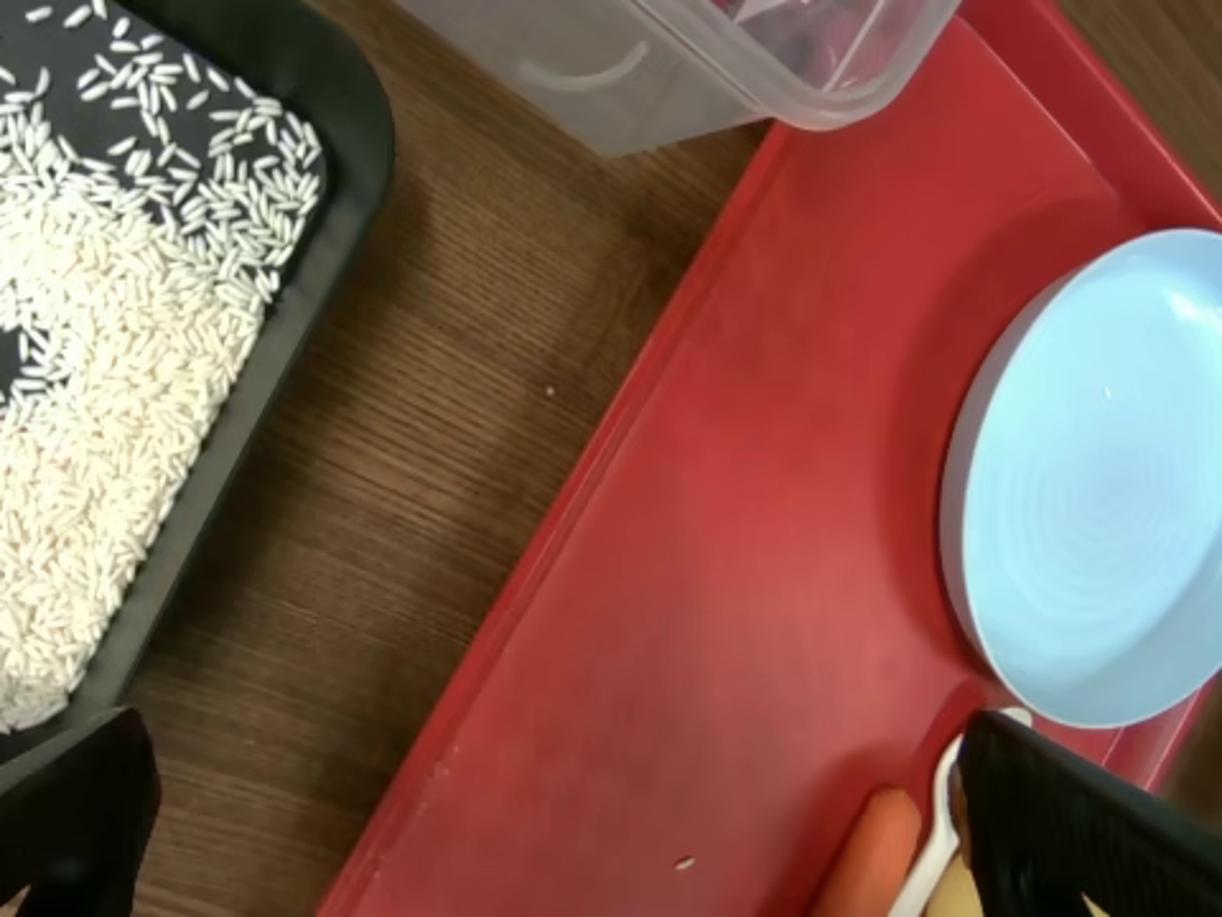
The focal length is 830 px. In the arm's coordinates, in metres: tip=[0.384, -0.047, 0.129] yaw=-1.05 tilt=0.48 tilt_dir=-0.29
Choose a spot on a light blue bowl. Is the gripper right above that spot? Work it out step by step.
Light blue bowl: pixel (1134, 444)
Where the gripper would land: (377, 518)
Offset right in the image ≈ 0.290 m
Offset up in the image ≈ 0.011 m
Image right, in the arm's axes = (cos(yaw), sin(yaw)) = (cos(-1.05), sin(-1.05)) = (0.498, -0.867)
Image up, in the arm's axes = (-sin(yaw), cos(yaw)) = (0.867, 0.498)
Move = offset right · image right + offset up · image up = 0.290 · (0.498, -0.867) + 0.011 · (0.867, 0.498) = (0.154, -0.246) m
New position = tip + move = (0.384, -0.047) + (0.154, -0.246) = (0.538, -0.293) m
Length of the move = √(0.154² + (-0.246)²) = 0.290 m
Lined up (within 0.02 m)? 0.290 ≥ 0.02, so no
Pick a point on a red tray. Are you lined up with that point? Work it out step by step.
Red tray: pixel (721, 673)
Where the gripper would land: (377, 518)
Offset right in the image ≈ 0.110 m
Offset up in the image ≈ -0.058 m
Image right, in the arm's axes = (cos(yaw), sin(yaw)) = (cos(-1.05), sin(-1.05)) = (0.498, -0.867)
Image up, in the arm's axes = (-sin(yaw), cos(yaw)) = (0.867, 0.498)
Move = offset right · image right + offset up · image up = 0.110 · (0.498, -0.867) + (-0.058) · (0.867, 0.498) = (0.004, -0.124) m
New position = tip + move = (0.384, -0.047) + (0.004, -0.124) = (0.388, -0.171) m
Length of the move = √(0.004² + (-0.124)²) = 0.124 m
Lined up (within 0.02 m)? 0.124 ≥ 0.02, so no
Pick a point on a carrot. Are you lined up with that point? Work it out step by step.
Carrot: pixel (879, 849)
Where the gripper would land: (377, 518)
Offset right in the image ≈ 0.167 m
Offset up in the image ≈ -0.126 m
Image right, in the arm's axes = (cos(yaw), sin(yaw)) = (cos(-1.05), sin(-1.05)) = (0.498, -0.867)
Image up, in the arm's axes = (-sin(yaw), cos(yaw)) = (0.867, 0.498)
Move = offset right · image right + offset up · image up = 0.167 · (0.498, -0.867) + (-0.126) · (0.867, 0.498) = (-0.026, -0.208) m
New position = tip + move = (0.384, -0.047) + (-0.026, -0.208) = (0.358, -0.255) m
Length of the move = √((-0.026)² + (-0.208)²) = 0.210 m
Lined up (within 0.02 m)? 0.210 ≥ 0.02, so no
